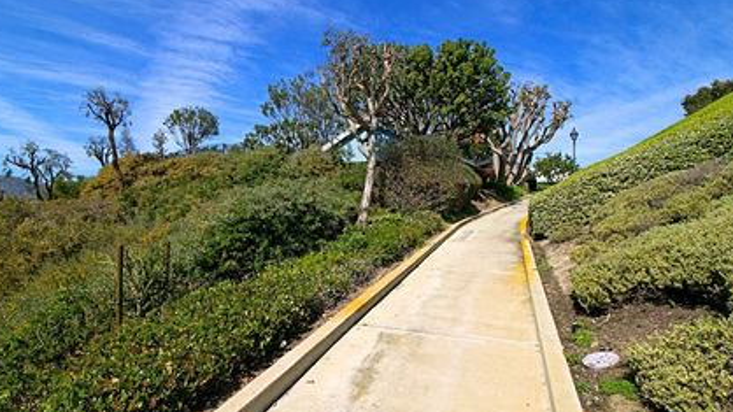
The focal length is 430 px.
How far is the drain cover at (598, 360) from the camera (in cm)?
411.5
